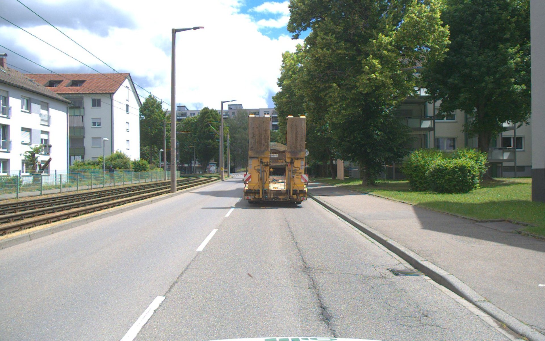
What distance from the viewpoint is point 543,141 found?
1730 centimetres

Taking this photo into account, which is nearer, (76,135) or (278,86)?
(278,86)

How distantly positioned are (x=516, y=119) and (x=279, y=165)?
15.8 meters

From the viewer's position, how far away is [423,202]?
53.6 ft

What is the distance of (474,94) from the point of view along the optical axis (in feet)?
97.4

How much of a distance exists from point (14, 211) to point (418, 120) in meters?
32.0

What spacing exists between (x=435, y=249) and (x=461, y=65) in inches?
952

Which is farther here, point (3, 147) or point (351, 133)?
point (3, 147)

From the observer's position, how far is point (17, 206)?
2055 cm

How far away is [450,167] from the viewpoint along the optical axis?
22248mm

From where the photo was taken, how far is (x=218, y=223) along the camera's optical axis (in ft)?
42.0

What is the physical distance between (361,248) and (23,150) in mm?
40441

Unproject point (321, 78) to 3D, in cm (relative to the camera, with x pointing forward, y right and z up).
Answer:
(3024, 292, 561)

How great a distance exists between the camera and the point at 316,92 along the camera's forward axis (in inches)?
1295

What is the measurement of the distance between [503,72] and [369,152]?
924 centimetres

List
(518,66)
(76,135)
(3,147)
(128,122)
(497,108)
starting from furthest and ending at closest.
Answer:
(128,122)
(76,135)
(3,147)
(497,108)
(518,66)

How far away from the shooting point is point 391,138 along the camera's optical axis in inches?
1162

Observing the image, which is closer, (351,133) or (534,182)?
(534,182)

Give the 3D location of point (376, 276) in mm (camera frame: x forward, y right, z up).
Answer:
(6766, 1473, -1522)

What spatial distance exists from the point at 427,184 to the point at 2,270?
2264 cm

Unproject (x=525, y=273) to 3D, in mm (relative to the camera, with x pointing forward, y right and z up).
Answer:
(6315, 3424, -1393)

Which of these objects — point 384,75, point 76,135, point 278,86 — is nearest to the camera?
point 384,75

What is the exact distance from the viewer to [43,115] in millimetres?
44676
